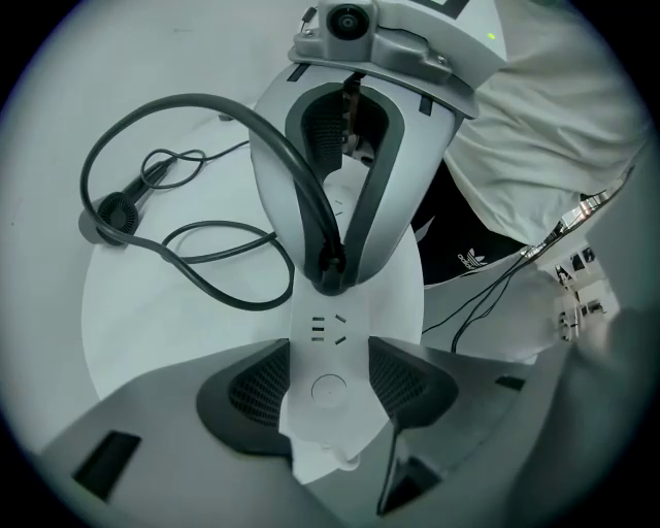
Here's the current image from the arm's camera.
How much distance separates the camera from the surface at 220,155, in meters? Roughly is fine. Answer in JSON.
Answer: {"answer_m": 0.21}
